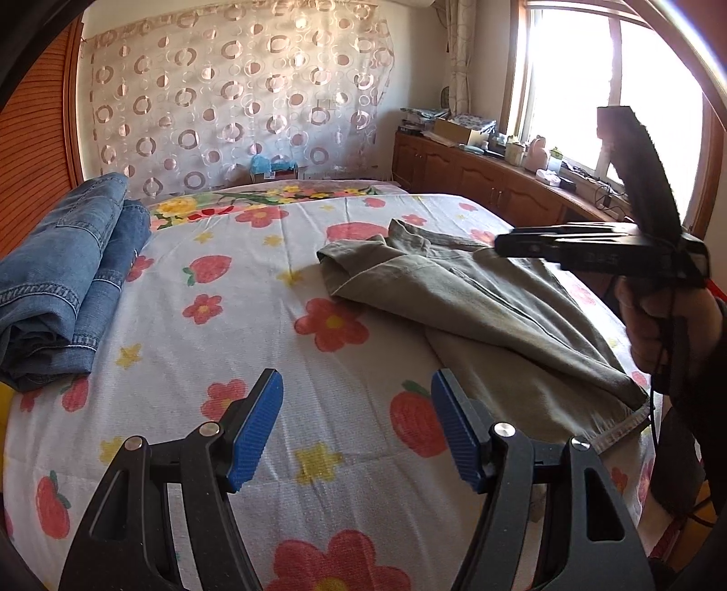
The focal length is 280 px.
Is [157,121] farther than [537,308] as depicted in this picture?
Yes

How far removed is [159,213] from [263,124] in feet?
3.44

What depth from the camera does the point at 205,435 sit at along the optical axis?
0.07 meters

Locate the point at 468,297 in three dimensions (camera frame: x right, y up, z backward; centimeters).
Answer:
(8.2, 0.9, -20.0)

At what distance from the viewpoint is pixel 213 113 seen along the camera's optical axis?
134.2 centimetres

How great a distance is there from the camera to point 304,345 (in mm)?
190

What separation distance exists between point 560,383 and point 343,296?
18.1cm

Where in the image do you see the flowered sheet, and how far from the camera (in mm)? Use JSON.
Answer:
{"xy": [254, 345], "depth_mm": 185}

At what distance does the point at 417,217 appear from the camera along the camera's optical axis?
0.37 metres

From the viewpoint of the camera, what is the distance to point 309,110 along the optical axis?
1.58m

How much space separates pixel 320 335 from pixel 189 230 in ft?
0.78

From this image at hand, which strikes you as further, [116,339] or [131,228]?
[131,228]

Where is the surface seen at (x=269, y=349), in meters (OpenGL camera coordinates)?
(-0.060, -0.027, -0.185)

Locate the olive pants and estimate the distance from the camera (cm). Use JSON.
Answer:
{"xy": [459, 304], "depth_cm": 19.1}

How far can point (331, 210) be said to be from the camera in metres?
0.36

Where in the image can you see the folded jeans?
(68, 277)

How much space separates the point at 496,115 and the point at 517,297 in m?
1.97

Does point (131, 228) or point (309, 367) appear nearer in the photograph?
point (309, 367)

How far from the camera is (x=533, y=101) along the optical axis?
48.01 inches

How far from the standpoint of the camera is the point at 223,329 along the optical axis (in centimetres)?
19.2
